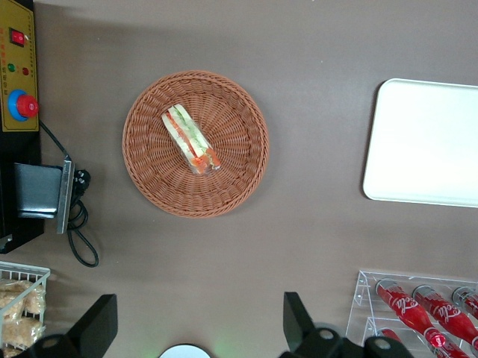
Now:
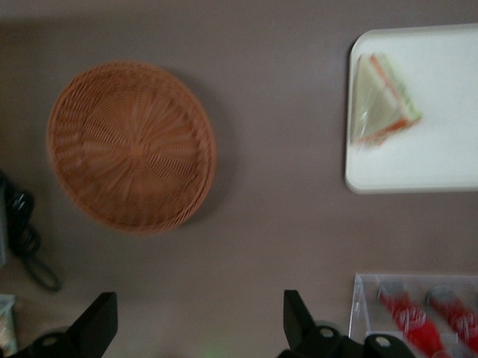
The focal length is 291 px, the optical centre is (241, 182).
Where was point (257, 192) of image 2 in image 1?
[290, 193]
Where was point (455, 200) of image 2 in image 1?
[441, 216]
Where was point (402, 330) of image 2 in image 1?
[399, 313]
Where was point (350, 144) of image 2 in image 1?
[370, 160]
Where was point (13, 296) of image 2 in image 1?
[48, 269]
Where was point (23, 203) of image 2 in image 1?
[83, 181]
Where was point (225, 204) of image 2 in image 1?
[262, 201]
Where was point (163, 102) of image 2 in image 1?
[227, 109]
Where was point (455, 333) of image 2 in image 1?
[437, 319]
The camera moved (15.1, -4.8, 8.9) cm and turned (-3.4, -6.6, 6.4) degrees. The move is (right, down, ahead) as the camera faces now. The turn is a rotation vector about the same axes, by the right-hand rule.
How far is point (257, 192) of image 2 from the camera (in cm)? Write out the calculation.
Same point in image 1: (290, 193)
Lens distortion: small
Corrected for the turn = (290, 193) rotated by (3.4, 6.6, -6.4) degrees = (325, 168)
Parallax in x = 325 - 257 = 68 px
Pixels from centre = 325 - 241 = 84 px
Depth = (focal length * move right - pixels from centre * move ahead) / parallax = (291 * 15.1 - 84 * 8.9) / 68 = (4394.1 - 747.6) / 68 = 3646.5 / 68 = 53.6 cm
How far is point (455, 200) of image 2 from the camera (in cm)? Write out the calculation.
Same point in image 1: (441, 216)
Lens distortion: small
Corrected for the turn = (441, 216) rotated by (3.4, 6.6, -6.4) degrees = (496, 175)
Parallax in x = 496 - 455 = 41 px
Pixels from centre = 496 - 241 = 255 px
Depth = (focal length * move right - pixels from centre * move ahead) / parallax = (291 * 15.1 - 255 * 8.9) / 41 = (4394.1 - 2269.5) / 41 = 2124.6 / 41 = 51.8 cm
